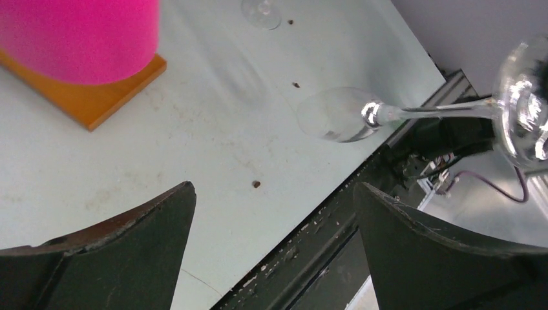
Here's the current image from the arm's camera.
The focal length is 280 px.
Teleop check — nudging the hand 2.7 centimeters forward, would it still be short of the pink bowl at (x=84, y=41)? (Y/N) Answer: Y.
The pink bowl, left of the hand or right of it? Answer: Left.
